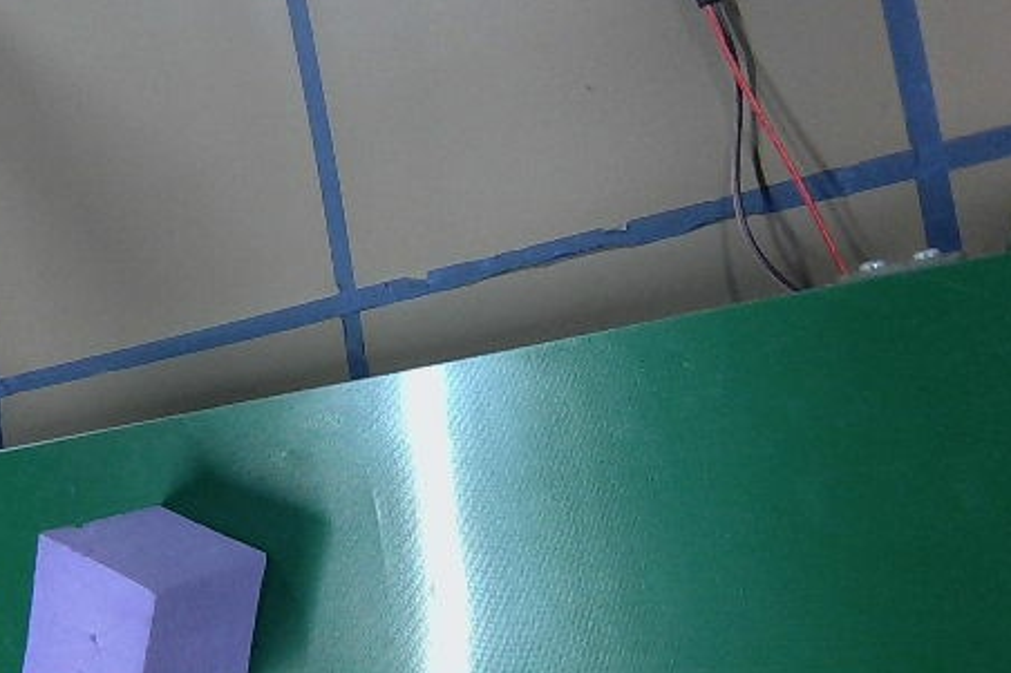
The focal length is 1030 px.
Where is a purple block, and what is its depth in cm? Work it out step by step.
Position in the image: (144, 598)
Edges: (32, 605), (251, 641)
Apparent span = sqrt((251 - 32)**2 + (641 - 605)**2) = 222 px
Actual span ~ 8.0 cm
Distance from the camera = focal length * actual span / apparent span = 1030 * 8.0 / 222 = 37.1 cm
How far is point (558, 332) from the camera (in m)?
0.41
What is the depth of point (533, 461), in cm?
34.3
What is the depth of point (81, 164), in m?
0.54
